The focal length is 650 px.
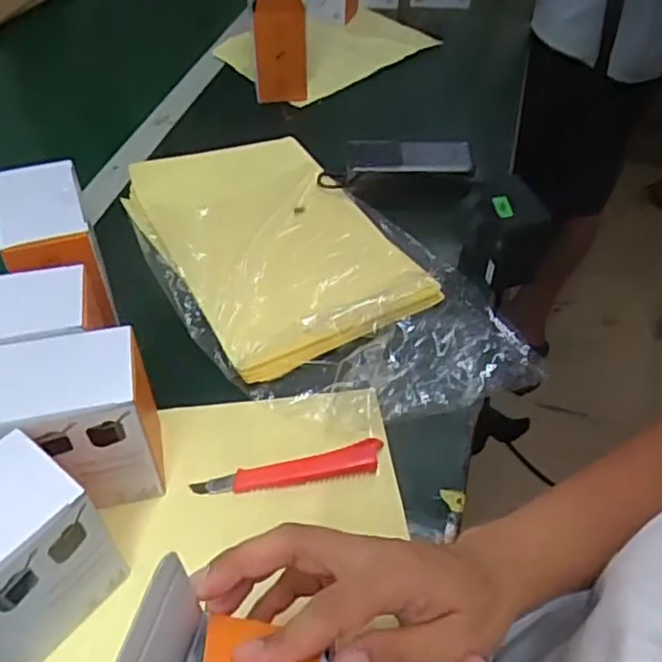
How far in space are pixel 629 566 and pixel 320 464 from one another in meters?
0.213

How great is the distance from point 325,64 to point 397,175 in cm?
29.6

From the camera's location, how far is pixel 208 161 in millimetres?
685

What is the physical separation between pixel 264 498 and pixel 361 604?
18.3 centimetres

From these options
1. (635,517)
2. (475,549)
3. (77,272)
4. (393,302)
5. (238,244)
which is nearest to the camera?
(475,549)

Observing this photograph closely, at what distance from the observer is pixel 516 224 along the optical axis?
555 millimetres

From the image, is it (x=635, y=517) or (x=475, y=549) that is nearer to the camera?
(x=475, y=549)

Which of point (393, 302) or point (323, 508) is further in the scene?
point (393, 302)

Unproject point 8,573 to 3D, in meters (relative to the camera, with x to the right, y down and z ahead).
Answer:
(-0.158, 0.119, 0.317)

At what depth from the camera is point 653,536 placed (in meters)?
0.323

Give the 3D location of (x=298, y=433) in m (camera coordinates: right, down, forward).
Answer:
(-0.025, 0.079, 0.496)

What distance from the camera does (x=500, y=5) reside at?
1.087 meters

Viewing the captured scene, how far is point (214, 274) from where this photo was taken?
58.5 centimetres

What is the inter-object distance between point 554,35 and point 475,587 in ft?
2.786

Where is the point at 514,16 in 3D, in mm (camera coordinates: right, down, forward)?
(293, -501, 1028)

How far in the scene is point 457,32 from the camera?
98.3 centimetres

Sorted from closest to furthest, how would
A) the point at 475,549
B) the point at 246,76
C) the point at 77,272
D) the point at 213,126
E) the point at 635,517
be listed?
the point at 475,549
the point at 635,517
the point at 77,272
the point at 213,126
the point at 246,76

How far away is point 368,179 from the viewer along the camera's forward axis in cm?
64.6

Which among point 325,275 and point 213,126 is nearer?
point 325,275

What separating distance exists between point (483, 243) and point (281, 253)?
190 millimetres

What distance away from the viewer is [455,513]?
1.489ft

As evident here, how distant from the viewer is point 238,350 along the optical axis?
0.520 meters

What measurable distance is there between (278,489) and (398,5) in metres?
0.924
